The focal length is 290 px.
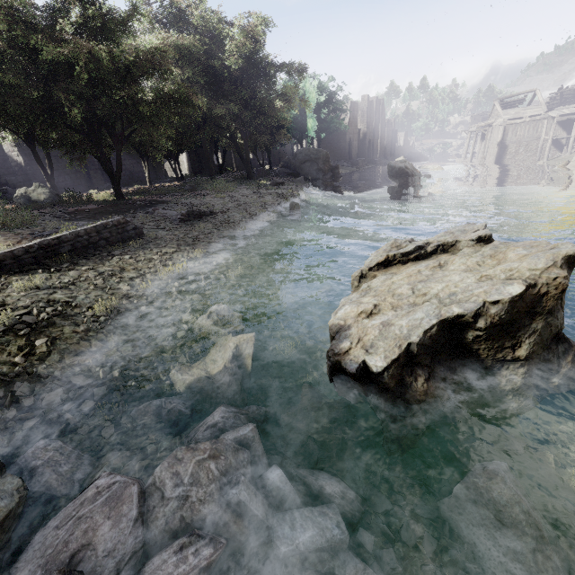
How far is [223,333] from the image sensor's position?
18.5ft

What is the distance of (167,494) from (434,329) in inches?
126

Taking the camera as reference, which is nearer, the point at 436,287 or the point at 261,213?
the point at 436,287

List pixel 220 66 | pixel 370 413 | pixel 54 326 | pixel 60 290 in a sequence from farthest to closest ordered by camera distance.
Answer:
pixel 220 66 > pixel 60 290 > pixel 54 326 > pixel 370 413

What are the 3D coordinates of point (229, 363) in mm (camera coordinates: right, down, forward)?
(-942, 1235, 4676)

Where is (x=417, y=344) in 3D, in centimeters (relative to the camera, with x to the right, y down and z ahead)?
(142, 62, 314)

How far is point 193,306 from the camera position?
21.1ft

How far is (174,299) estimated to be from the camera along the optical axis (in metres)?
6.53

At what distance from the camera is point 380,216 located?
1684cm

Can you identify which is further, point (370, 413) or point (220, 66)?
point (220, 66)

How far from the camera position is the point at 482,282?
3.46m

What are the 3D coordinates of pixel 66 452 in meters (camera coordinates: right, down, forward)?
(-2.56, 1.91, 3.32)

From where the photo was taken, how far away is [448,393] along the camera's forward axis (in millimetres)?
3562

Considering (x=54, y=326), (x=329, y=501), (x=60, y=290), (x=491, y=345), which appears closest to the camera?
(x=329, y=501)

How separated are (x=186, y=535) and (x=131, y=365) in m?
3.00

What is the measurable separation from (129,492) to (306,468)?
1952 mm

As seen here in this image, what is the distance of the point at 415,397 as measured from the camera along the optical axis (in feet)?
10.6

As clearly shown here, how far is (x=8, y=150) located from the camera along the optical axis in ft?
69.1

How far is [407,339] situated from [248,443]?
2188mm

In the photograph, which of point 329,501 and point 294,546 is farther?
point 329,501

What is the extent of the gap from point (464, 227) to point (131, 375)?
278 inches

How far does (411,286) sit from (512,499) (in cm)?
241

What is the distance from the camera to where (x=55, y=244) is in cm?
715
